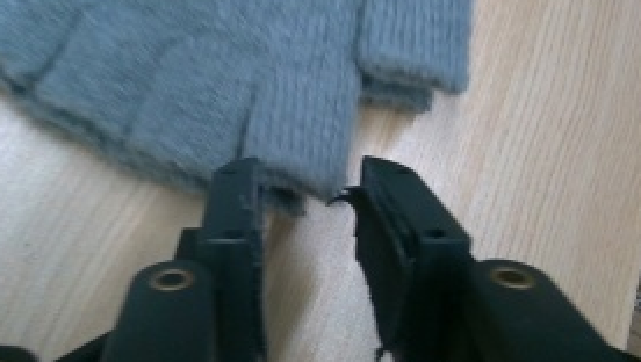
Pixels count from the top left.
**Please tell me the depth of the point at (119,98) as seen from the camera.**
11.7 cm

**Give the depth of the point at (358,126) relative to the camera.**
13.8 cm

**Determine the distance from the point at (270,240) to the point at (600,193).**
9.9 cm

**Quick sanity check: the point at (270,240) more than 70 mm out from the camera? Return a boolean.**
true

